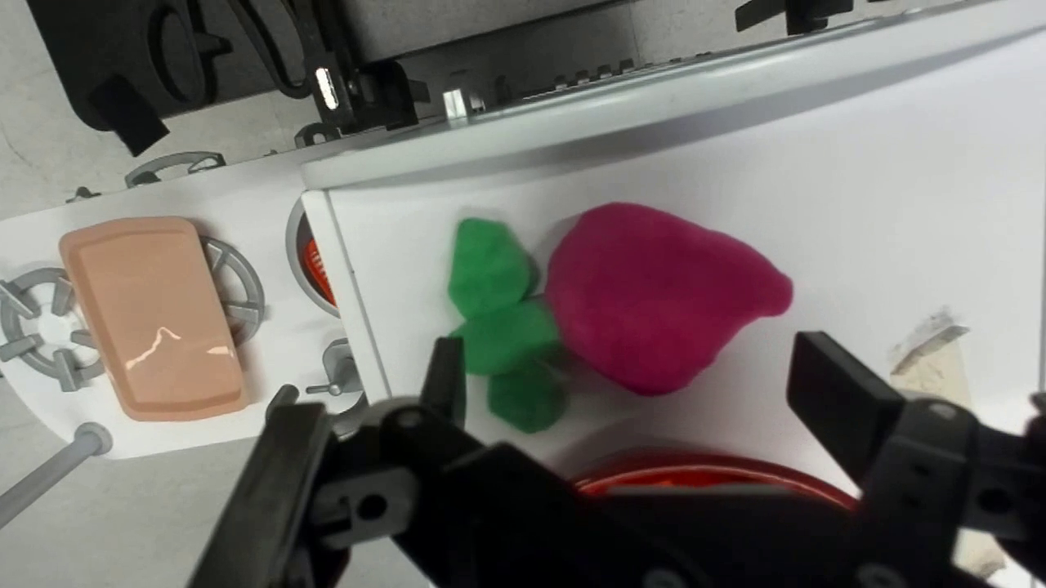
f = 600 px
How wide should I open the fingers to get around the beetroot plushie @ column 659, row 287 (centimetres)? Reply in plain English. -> I'd put it at 5.8 centimetres.
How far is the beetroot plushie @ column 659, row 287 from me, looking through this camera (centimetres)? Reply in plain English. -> 17.0 centimetres, roughly.
